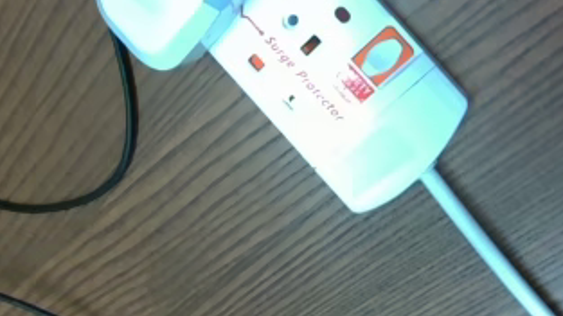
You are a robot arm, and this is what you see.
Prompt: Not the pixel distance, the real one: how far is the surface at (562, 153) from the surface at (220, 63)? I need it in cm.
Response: 15.6 centimetres.

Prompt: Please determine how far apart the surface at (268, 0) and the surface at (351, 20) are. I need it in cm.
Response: 3.5 centimetres.

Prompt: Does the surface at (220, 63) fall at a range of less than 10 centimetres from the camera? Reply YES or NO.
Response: NO.

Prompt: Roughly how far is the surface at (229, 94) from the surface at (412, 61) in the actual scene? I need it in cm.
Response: 9.2 centimetres.

